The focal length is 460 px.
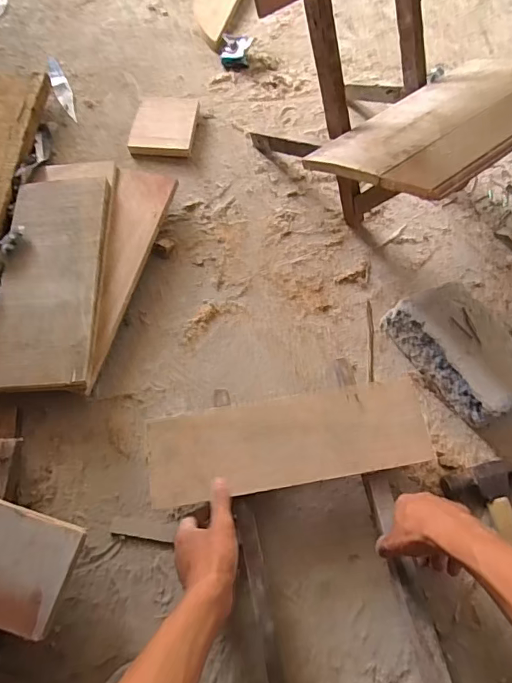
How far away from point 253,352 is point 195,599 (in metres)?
0.359

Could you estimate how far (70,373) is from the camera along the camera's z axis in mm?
621

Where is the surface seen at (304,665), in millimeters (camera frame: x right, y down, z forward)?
(57, 383, 543)

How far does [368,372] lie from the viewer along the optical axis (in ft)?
2.250

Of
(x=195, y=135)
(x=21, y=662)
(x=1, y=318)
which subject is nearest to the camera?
(x=21, y=662)

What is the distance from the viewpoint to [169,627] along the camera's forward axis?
38.8 centimetres

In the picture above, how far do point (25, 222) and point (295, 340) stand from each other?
0.460 metres

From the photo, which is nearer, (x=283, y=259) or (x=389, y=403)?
(x=389, y=403)

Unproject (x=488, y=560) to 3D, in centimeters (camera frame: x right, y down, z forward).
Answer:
(19.3, 18.2, 38.2)

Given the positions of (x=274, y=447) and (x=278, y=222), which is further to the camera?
(x=278, y=222)

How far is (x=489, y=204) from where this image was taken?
80.9 centimetres

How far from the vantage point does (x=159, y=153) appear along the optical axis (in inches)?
32.75

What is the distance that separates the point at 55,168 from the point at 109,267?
0.231 meters

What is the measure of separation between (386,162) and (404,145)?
0.146 ft

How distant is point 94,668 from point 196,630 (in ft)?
0.750

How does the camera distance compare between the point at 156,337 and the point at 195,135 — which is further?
the point at 195,135

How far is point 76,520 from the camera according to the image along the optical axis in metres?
0.591

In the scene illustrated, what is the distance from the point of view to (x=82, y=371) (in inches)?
24.52

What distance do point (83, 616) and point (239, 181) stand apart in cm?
69.1

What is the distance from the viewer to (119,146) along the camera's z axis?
843 mm

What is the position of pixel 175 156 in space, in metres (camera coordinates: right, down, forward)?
(-0.146, -0.336, 0.836)

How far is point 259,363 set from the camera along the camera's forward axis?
27.30 inches

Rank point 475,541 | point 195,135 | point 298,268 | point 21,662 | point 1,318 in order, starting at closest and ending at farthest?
point 475,541 → point 21,662 → point 1,318 → point 298,268 → point 195,135
